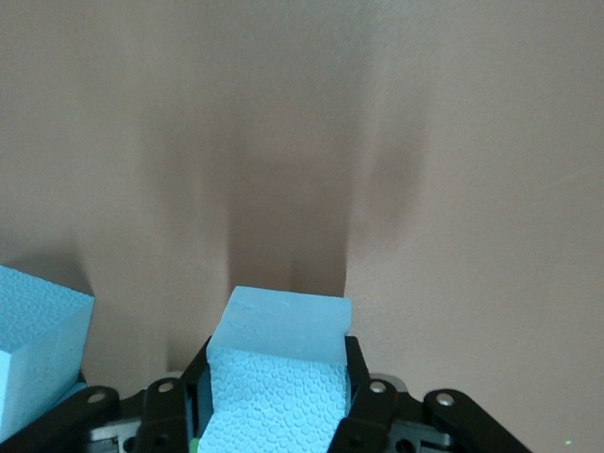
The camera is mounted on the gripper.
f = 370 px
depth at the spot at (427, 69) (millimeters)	177
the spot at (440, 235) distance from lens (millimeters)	196
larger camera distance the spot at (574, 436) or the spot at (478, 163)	spot at (574, 436)
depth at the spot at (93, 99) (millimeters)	188
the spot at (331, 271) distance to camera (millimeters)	204
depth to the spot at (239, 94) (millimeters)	184
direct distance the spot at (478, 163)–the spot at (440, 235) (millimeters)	41
